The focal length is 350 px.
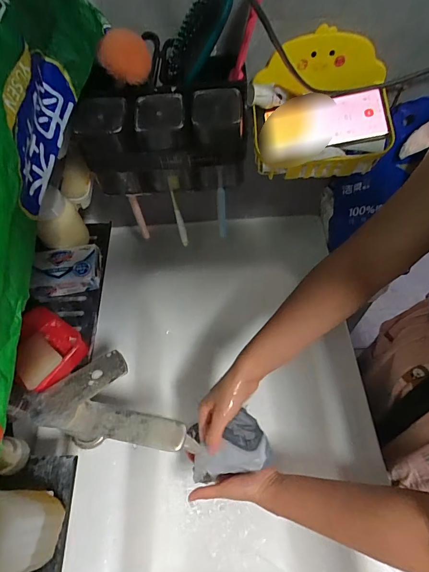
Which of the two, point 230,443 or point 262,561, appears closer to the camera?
point 230,443

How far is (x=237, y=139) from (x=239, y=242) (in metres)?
0.286

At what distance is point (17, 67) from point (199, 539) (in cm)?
66.3

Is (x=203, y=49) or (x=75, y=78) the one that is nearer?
(x=75, y=78)

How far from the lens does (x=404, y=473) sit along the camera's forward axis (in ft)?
1.760

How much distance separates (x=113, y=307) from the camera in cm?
67.3

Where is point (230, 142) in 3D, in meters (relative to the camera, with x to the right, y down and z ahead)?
(0.021, -0.184, 0.453)

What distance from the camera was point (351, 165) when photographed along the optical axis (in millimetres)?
506

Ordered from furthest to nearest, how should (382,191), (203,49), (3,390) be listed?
(382,191) > (203,49) > (3,390)

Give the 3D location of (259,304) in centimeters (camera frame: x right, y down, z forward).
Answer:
(9.4, 3.9, 72.8)

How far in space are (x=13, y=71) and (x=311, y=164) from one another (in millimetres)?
376

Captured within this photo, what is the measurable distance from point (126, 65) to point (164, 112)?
0.208ft

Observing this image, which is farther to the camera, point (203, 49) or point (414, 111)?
point (414, 111)

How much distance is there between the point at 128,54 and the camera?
40.8cm

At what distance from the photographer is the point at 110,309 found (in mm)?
670

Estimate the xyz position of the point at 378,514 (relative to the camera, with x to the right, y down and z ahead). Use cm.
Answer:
(17.7, 24.6, 38.0)

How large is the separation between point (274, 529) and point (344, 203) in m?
0.568

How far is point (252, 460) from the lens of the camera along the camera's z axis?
1.593 feet

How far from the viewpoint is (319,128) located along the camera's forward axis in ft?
1.638

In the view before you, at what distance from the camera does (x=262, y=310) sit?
0.732 metres

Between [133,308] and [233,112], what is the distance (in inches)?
15.84

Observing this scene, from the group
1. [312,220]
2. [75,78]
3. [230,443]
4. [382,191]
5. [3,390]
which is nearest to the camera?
[3,390]

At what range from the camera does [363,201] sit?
2.095 feet
